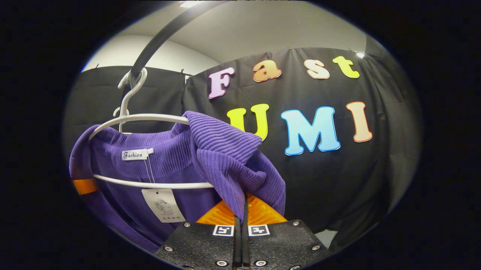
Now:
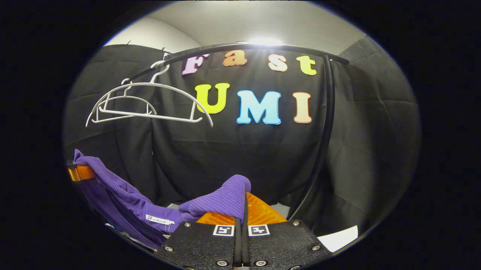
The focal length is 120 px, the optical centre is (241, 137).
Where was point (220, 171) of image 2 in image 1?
hidden
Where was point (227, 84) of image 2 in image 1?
[266, 105]
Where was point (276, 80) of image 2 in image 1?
[323, 92]
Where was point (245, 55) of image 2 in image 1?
[276, 65]
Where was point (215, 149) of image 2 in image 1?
hidden
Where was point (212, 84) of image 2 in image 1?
[247, 108]
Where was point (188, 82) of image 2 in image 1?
[218, 108]
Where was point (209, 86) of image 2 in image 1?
[243, 110]
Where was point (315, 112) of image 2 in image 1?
[374, 125]
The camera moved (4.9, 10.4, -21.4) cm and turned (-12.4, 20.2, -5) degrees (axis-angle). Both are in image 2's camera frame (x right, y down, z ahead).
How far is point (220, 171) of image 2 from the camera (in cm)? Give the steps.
In image 1: hidden, so can't triangulate
Depth ≈ 103.6 cm
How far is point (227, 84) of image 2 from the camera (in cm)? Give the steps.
In image 1: (266, 105)
Lens distortion: too large to triangulate
Depth ≈ 95.7 cm
